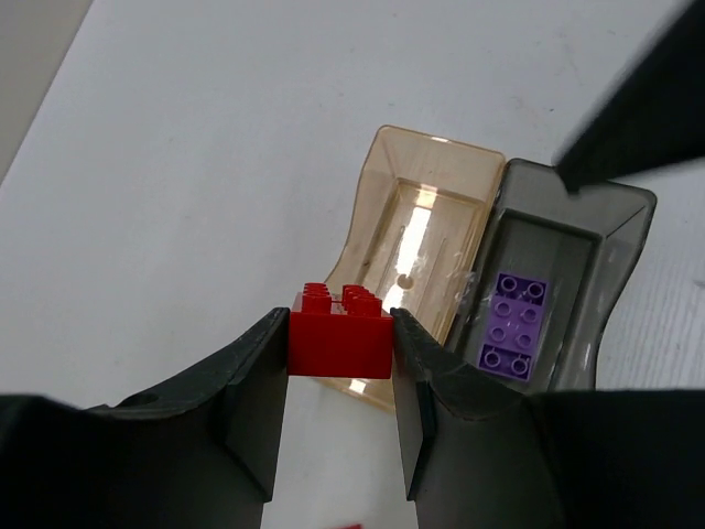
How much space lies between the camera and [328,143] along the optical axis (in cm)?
34.2

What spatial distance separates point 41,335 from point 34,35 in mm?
281

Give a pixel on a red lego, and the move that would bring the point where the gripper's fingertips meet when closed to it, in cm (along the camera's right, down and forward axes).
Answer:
(339, 341), offset (0.1, 0.4, -2.8)

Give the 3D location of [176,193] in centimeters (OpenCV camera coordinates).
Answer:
(-15.0, -6.5, 36.0)

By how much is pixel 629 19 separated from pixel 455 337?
272 mm

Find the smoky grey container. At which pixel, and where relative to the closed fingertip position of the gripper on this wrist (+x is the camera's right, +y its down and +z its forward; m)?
[562,277], offset (0.143, -0.012, 0.135)

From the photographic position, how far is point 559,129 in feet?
1.012

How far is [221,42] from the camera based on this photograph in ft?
1.281

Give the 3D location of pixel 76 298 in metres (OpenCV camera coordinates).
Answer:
(-0.232, 0.023, 0.355)

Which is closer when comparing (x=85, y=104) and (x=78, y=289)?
(x=78, y=289)

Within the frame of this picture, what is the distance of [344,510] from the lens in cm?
27.7

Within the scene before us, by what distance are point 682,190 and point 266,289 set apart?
294 mm

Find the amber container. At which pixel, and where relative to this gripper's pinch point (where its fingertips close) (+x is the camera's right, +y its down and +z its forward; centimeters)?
(424, 248), offset (5.5, -3.2, 15.8)

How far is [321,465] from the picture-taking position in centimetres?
28.6

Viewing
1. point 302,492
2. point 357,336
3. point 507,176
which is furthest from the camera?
point 302,492

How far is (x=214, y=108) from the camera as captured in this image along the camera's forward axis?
37.4 cm

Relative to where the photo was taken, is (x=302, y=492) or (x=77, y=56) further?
(x=77, y=56)

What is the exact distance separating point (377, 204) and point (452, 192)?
5.5 cm

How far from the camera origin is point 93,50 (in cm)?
42.2

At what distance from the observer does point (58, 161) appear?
1.298ft
